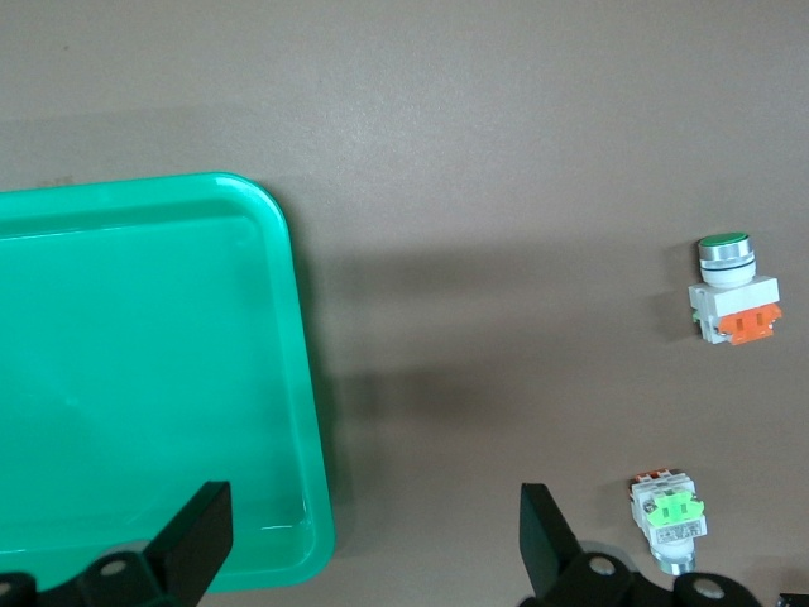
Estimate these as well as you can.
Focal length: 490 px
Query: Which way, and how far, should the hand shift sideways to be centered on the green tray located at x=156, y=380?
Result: 6.0 inches to the left
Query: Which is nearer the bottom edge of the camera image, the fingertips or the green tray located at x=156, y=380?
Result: The fingertips
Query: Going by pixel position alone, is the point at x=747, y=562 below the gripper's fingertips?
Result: Yes
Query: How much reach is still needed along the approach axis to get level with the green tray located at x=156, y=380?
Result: Around 6.0 inches
